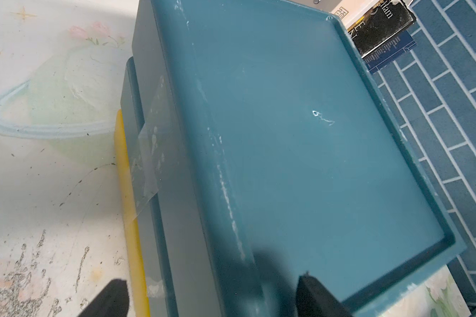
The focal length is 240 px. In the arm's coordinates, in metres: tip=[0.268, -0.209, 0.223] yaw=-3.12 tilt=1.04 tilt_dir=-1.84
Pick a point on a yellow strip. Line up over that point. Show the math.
Yellow strip: pixel (142, 309)
Going straight down, the gripper lands at: (212, 280)
Offset right in the picture ≈ 0.007 m (measured in the arm's xy plane; from this camera angle, the point appears left of the landing spot)
Offset up in the picture ≈ -0.019 m
Picture right, in the arm's axes = (cos(yaw), sin(yaw)) = (cos(-3.12), sin(-3.12)) = (-1.000, -0.022)
Picture up, in the arm's axes = (-sin(yaw), cos(yaw)) = (0.022, -1.000)
Move = offset right × picture right + offset up × picture up = 0.007 × (-1.000, -0.022) + (-0.019) × (0.022, -1.000) = (-0.007, 0.019) m
New position = tip + move = (0.268, -0.209) + (-0.007, 0.019) = (0.261, -0.190) m
Length of the move = √((-0.007)² + 0.019²) = 0.02025 m
Lined up before the move (within 0.02 m)? 0.02025 ≥ 0.02, so no
